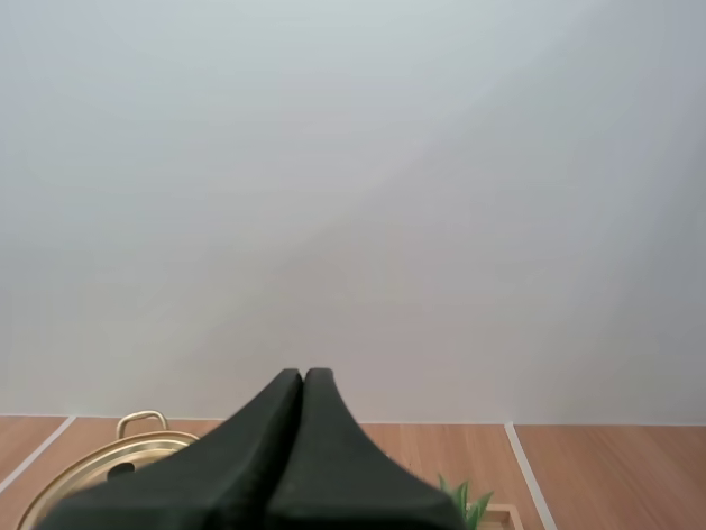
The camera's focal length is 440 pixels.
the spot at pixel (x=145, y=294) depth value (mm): 547
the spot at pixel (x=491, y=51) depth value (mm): 429
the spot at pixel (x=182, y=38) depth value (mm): 443
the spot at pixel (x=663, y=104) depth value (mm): 436
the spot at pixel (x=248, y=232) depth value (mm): 509
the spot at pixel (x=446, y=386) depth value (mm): 561
